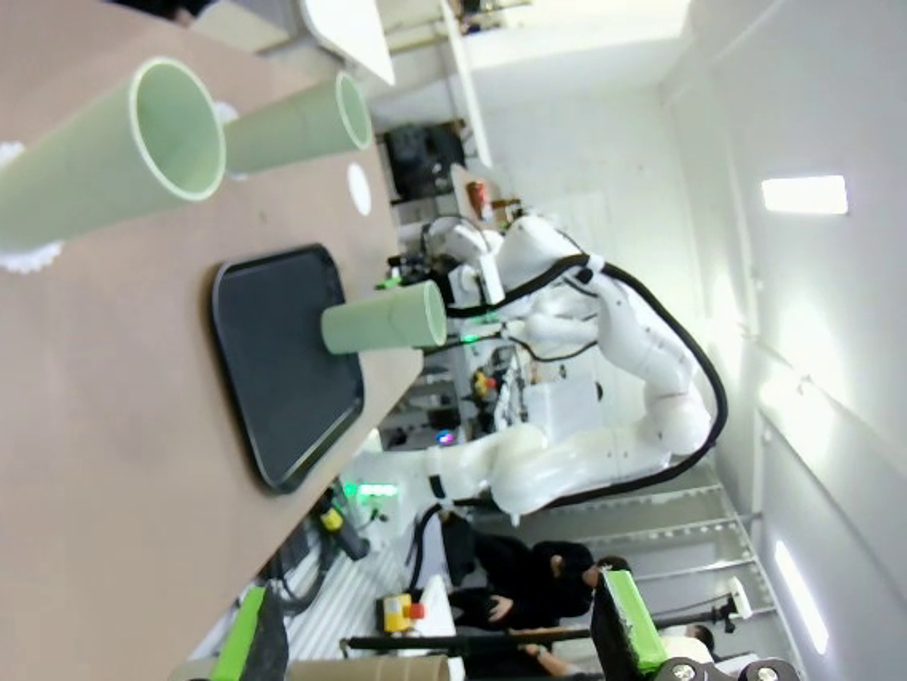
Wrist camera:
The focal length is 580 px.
Do you know how wide the cup at 405,318 is? Give it in cm. Leave out the unit.
7.2
how big is the cup at 405,318 lengthwise
Give it in cm. Leave out the unit.
17.2
What distance is the cup at 405,318 from the camera at? Give it in cm. Leave out the unit.
74.9
